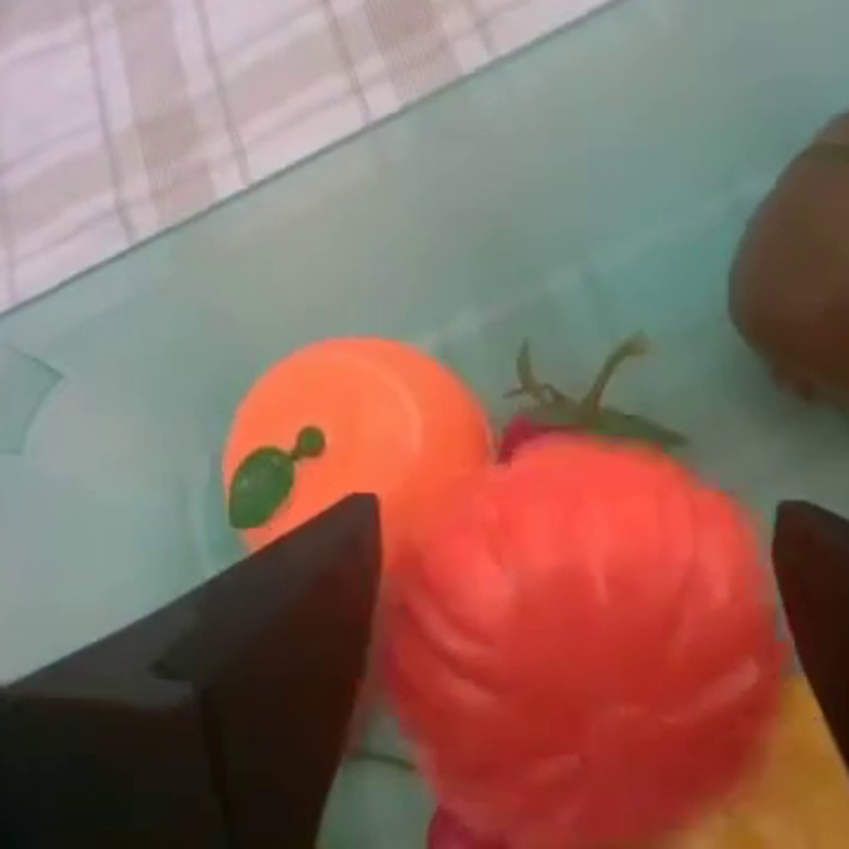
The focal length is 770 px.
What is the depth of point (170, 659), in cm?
6.3
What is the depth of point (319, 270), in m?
0.209
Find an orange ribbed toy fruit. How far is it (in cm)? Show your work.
Pixel: (588, 652)
Edge pixels: (388, 674), (771, 607)
Size in pixels = √((771 − 388)² + (674 − 607)²) = 389 px
Actual size ≈ 5.1 cm
Depth = focal length × actual size ÷ size in pixels = 770 × 5.1 ÷ 389 = 10.1 cm
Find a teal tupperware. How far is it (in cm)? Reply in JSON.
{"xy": [524, 213], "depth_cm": 19.6}
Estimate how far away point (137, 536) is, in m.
0.200
